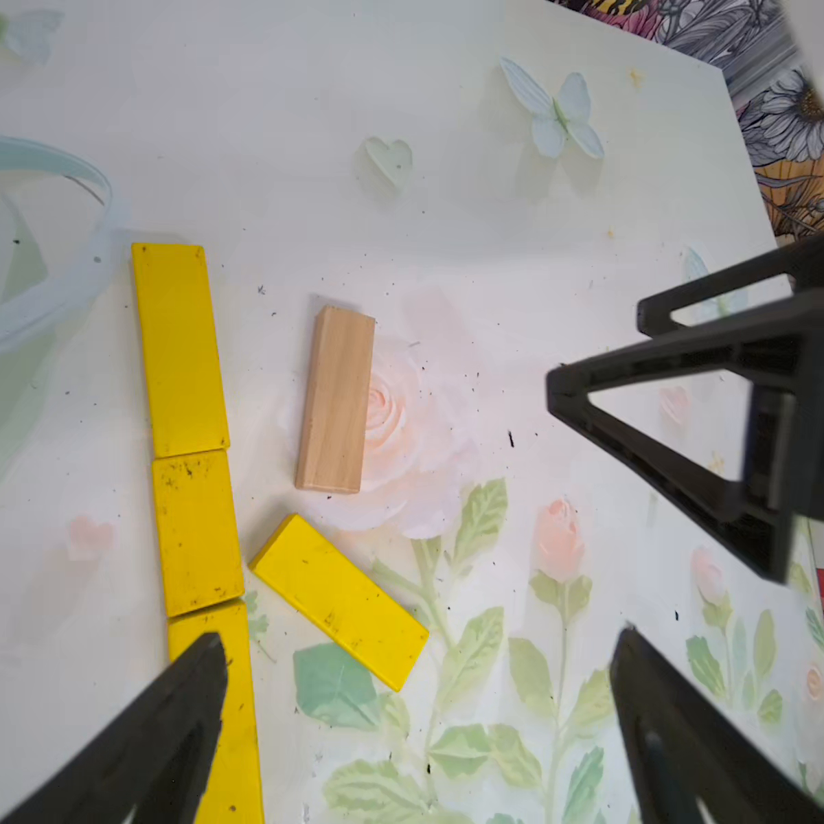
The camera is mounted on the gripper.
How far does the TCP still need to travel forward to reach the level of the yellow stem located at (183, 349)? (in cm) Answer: 13.0 centimeters
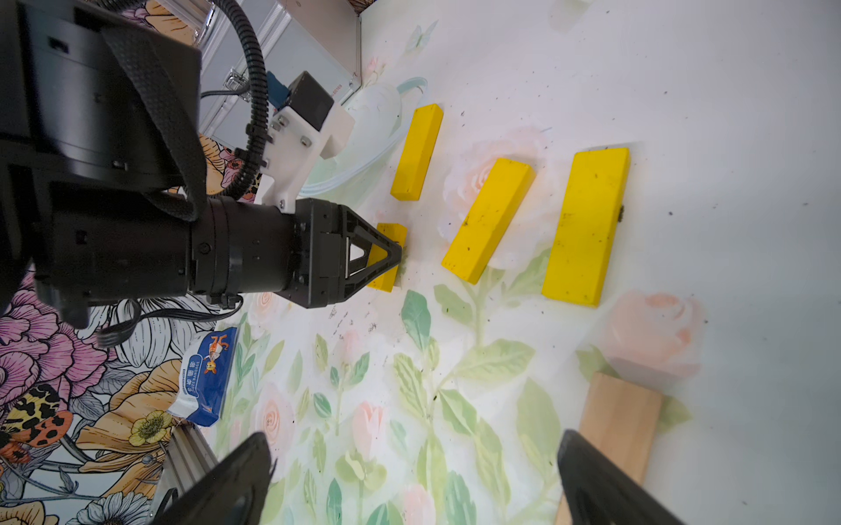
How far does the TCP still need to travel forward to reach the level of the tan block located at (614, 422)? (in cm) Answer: 4.0 centimeters
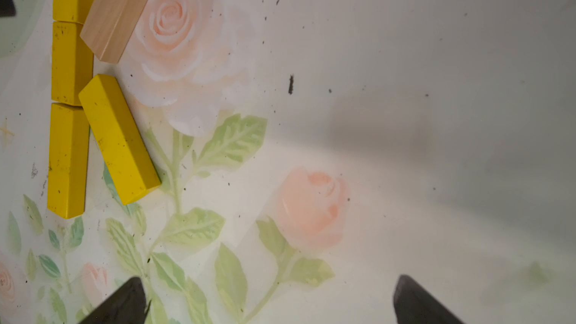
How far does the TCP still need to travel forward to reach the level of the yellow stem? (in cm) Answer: 12.4 centimeters
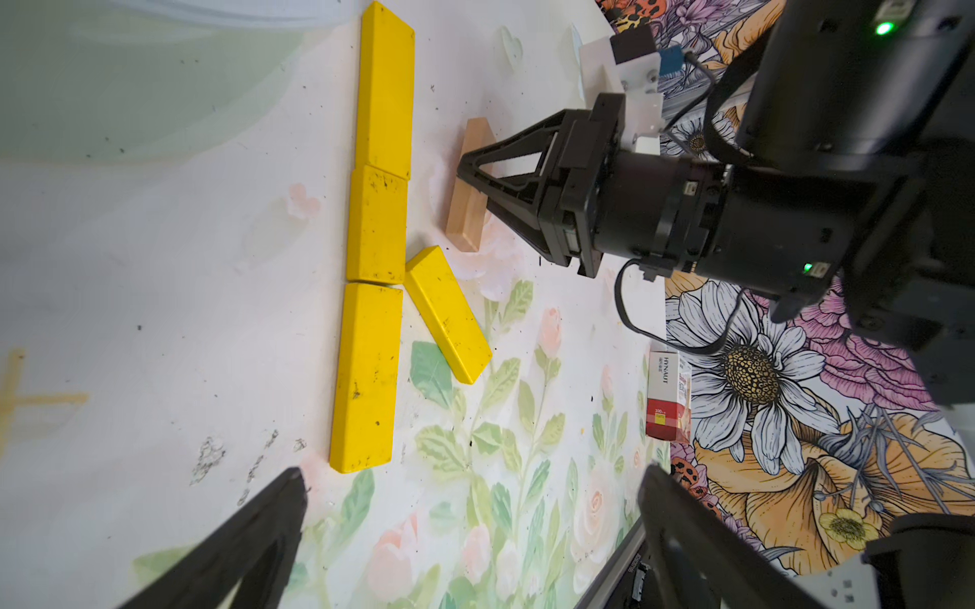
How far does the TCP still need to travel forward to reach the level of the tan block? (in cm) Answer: 17.0 centimeters
